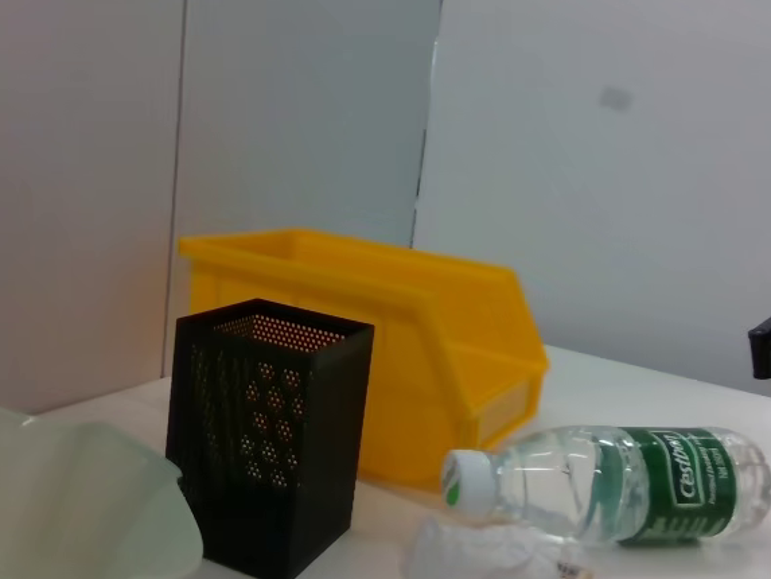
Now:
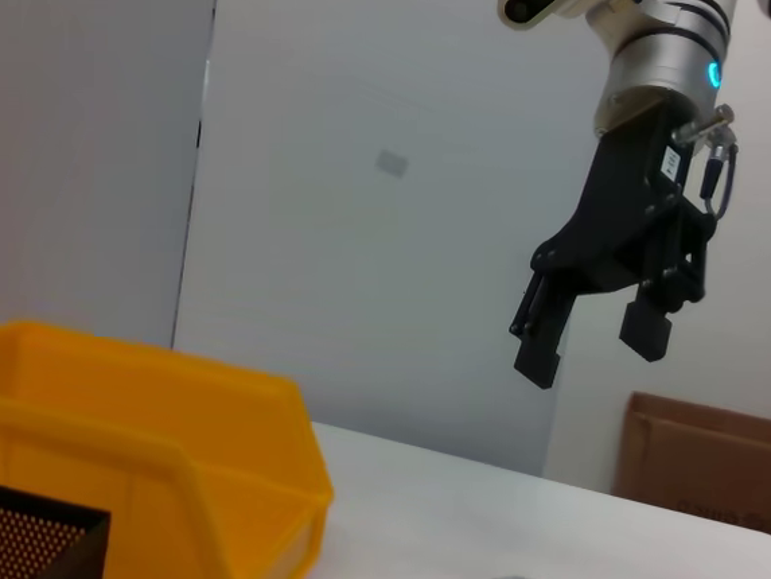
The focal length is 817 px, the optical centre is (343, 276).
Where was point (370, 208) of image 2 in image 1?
[593, 142]
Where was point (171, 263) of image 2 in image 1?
[408, 200]
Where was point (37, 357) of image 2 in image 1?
[307, 255]
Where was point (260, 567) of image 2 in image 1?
[484, 397]
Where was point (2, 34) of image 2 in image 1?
[277, 1]
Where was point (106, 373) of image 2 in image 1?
[360, 266]
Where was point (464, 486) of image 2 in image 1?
[684, 395]
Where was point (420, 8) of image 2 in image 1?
out of view
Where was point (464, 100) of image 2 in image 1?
[690, 31]
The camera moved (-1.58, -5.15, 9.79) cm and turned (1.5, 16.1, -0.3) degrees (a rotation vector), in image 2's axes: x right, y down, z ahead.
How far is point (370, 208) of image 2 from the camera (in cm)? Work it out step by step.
In image 1: (593, 142)
Lens distortion: small
With the camera's turn undone = (593, 142) rotated by (-1.5, -16.1, 0.3) degrees = (356, 170)
Shift in y = 170 - 208 = -38 px
Pixels from centre = 170 - 276 = -106 px
Depth = (focal length * move down - pixels from centre * move ahead) / shift = (817 * (-5.15) - (-106) * 9.79) / (-38) = (-4207.55 - (-1037.74)) / (-38) = -3169.81 / (-38) = 83.4 cm
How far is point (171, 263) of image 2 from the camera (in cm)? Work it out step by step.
In image 1: (408, 200)
Lens distortion: small
With the camera's turn undone = (408, 200) rotated by (-1.5, -16.1, 0.3) degrees = (176, 220)
Shift in y = 220 - 263 = -43 px
Pixels from centre = 220 - 276 = -56 px
Depth = (focal length * move down - pixels from centre * move ahead) / shift = (817 * (-5.15) - (-56) * 9.79) / (-43) = (-4207.55 - (-548.24)) / (-43) = -3659.31 / (-43) = 85.1 cm
